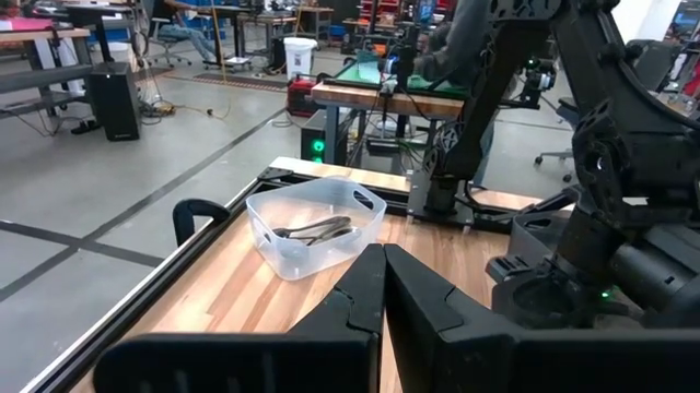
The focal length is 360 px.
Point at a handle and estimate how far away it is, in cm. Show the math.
Pixel: (190, 207)
Opposite edges: (174, 227), (217, 203)
Size in pixels = √((217 - 174)² + (227 - 203)²) = 49 px
True size ≈ 8.8 cm
Depth = focal length · true size / size in pixels = 360 · 8.8 / 49 = 64.7 cm
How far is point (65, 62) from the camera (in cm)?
320.7
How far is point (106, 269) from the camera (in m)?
1.750
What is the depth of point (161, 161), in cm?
284.7
